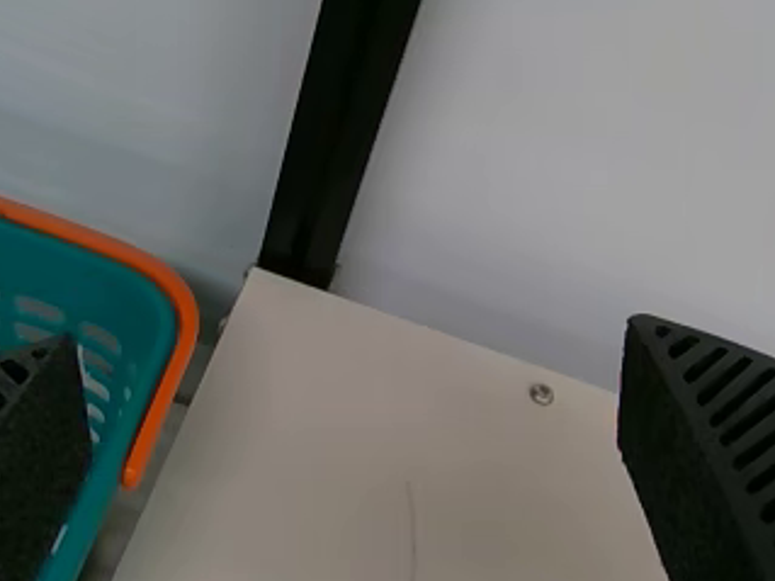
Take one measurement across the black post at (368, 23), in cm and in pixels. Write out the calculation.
Actual size ≈ 4.2 cm
Edge pixels: (322, 8), (408, 36)
Size in the image = √((408 − 322)² + (36 − 8)²) = 90 px
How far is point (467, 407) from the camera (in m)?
0.53
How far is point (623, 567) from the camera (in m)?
0.49
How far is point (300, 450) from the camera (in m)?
0.48
